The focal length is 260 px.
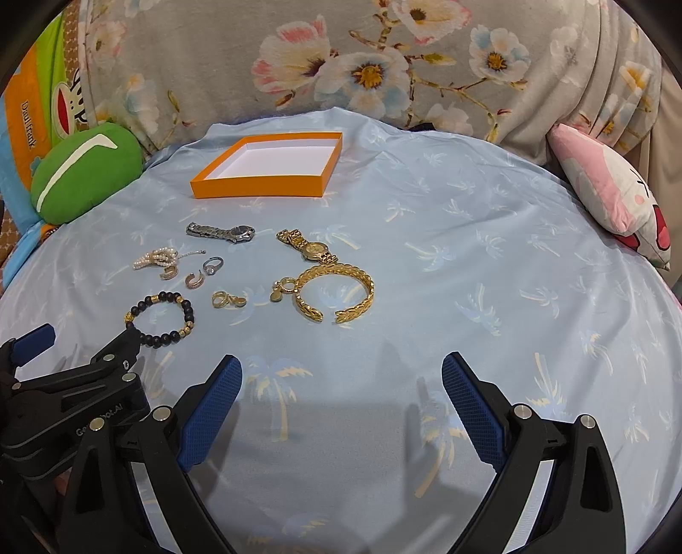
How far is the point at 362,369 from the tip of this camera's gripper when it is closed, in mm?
28

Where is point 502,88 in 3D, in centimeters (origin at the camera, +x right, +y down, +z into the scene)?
(37.7, -47.1, 40.4)

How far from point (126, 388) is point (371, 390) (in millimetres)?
126

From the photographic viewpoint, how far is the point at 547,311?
0.183 m

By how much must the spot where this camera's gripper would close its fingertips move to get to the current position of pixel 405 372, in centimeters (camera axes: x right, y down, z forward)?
(3.6, 1.5, 2.1)

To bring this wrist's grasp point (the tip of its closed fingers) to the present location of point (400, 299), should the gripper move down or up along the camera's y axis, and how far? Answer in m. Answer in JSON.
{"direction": "up", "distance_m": 0.027}

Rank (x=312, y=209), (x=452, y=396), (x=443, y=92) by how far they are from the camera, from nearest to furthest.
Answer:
(x=452, y=396) < (x=312, y=209) < (x=443, y=92)

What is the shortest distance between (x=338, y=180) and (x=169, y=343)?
1.005 ft

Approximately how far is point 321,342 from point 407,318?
0.205ft

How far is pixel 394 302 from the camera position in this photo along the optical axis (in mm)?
193

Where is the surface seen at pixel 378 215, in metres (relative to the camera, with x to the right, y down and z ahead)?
(0.041, -0.080, 0.291)

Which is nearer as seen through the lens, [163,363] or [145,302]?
[163,363]

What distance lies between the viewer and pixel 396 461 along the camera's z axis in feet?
0.361

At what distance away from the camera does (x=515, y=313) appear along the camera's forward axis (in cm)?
18.3

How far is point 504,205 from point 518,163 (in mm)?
274

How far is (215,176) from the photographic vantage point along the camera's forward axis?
37.8cm

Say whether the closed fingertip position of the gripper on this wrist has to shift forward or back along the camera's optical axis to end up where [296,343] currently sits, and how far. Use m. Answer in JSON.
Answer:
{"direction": "forward", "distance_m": 0.036}

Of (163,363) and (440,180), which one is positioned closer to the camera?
(163,363)

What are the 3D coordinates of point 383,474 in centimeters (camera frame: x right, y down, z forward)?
(2.0, 9.3, 10.5)

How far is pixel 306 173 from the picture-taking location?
389 millimetres

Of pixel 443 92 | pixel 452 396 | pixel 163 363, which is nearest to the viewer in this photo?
pixel 452 396

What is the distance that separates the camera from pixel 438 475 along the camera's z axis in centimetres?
10.2

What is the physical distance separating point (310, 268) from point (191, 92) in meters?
0.595

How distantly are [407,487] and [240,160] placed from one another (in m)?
0.541

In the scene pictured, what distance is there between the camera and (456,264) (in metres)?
0.228

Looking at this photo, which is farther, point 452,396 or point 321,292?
point 321,292

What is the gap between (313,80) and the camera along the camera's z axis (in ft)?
1.479
